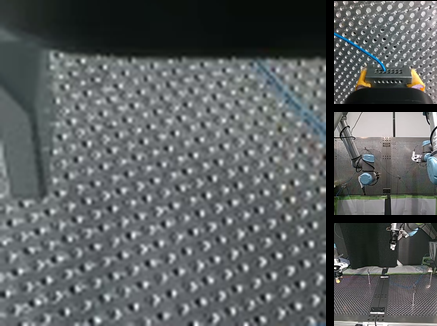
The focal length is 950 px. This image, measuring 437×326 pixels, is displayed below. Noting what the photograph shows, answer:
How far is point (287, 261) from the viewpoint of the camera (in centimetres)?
66.0

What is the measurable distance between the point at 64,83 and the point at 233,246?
0.703 feet

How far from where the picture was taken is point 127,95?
781mm

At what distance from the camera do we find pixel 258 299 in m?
0.63

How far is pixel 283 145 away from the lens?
0.76 m

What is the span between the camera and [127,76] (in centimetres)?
79.8

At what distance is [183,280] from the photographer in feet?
2.08

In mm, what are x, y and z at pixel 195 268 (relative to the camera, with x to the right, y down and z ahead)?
(22, 71, 647)

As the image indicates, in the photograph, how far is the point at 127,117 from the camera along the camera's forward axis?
0.76 metres

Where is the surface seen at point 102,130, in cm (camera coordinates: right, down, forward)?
(-4.8, -2.6, 74.3)

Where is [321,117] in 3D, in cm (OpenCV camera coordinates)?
(13.1, -3.8, 78.6)

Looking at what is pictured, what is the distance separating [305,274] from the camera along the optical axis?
2.146 ft

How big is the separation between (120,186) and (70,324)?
13.3 cm

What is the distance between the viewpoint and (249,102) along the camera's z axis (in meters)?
0.79
